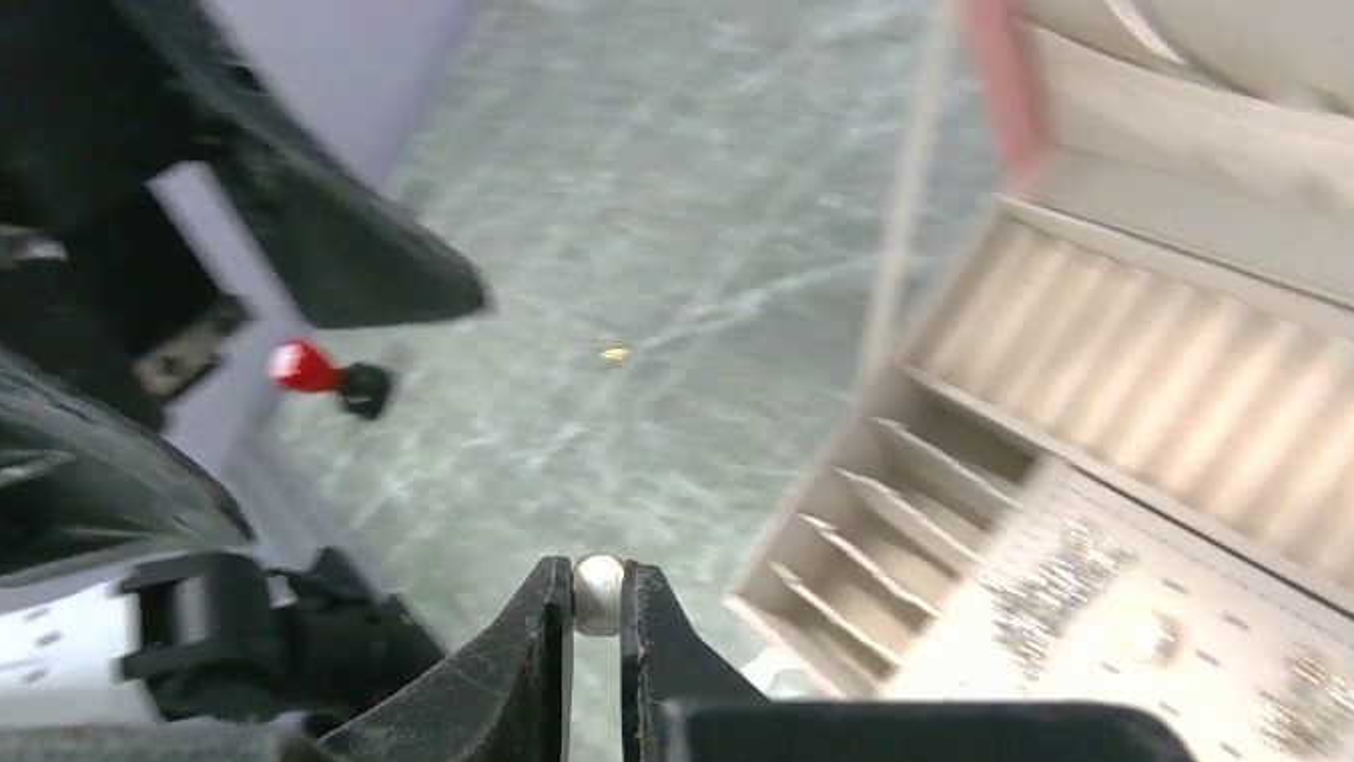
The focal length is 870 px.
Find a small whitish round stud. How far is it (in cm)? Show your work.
Pixel: (600, 570)
Edges: (599, 554), (599, 636)
Size in pixels = 636 - 554 = 82 px
Real size ~ 1.4 cm
Depth = focal length * real size / size in pixels = 870 * 1.4 / 82 = 14.9 cm
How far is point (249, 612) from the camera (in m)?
0.458
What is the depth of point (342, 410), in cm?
63.0
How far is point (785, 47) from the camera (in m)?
0.472
